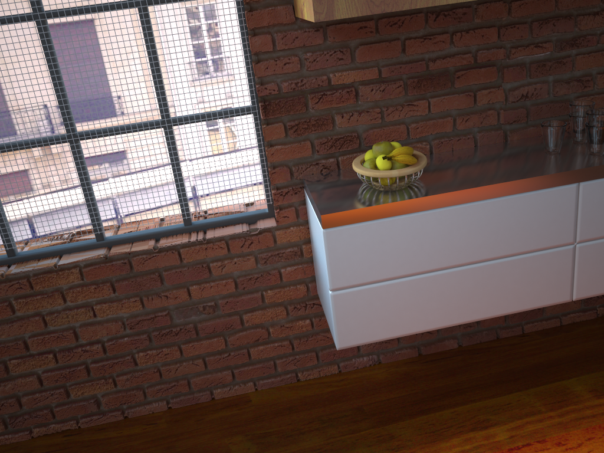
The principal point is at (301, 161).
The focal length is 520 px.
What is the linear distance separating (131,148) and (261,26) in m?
3.93

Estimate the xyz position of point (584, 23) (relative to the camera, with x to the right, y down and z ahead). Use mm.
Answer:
(982, -479, 1802)

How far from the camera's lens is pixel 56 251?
6.03ft

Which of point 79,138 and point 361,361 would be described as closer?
point 79,138

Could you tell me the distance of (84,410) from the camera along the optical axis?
1.97 meters

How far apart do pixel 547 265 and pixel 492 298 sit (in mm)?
208

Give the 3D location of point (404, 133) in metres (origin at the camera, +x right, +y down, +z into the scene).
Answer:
(0.36, -0.10, 1.82)

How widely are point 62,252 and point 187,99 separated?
3.57 meters

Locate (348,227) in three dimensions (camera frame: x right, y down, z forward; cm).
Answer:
(14, 20, 152)

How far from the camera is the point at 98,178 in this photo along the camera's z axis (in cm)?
520

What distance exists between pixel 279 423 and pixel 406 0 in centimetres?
152

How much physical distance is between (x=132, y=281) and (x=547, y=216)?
1407 millimetres

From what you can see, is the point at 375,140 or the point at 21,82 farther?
the point at 21,82

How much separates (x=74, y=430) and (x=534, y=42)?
2216 mm

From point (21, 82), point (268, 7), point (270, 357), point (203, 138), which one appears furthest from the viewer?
point (203, 138)

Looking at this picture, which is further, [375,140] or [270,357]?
[270,357]

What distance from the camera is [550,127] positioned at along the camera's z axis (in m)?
1.68

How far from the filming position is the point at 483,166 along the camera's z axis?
1695 mm

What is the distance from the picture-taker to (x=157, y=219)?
6.68 feet

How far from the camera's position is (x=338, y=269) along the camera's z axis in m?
1.56

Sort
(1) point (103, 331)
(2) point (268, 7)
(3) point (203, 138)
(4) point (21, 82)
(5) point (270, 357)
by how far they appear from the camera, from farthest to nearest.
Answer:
(3) point (203, 138) > (4) point (21, 82) > (5) point (270, 357) > (1) point (103, 331) > (2) point (268, 7)

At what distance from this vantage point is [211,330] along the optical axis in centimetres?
195

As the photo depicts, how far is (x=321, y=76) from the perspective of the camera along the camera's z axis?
172 centimetres
